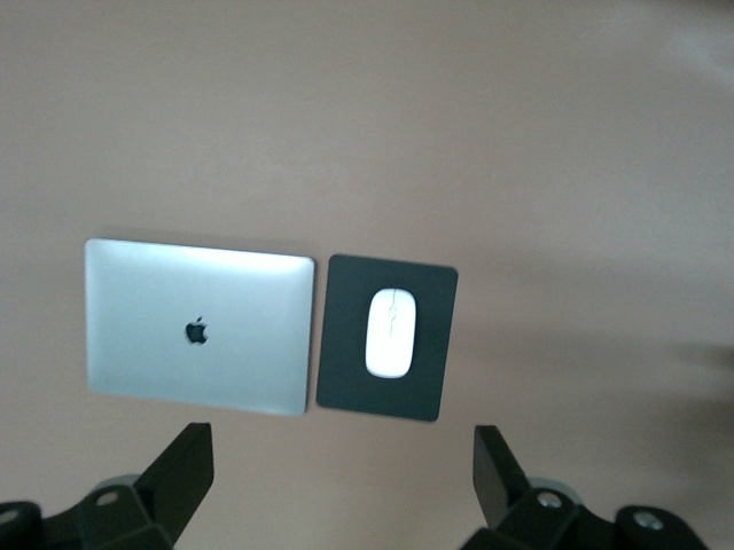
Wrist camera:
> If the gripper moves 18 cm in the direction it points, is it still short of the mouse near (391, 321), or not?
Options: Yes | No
Yes
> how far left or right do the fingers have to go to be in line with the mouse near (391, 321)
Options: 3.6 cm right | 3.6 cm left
3.6 cm right
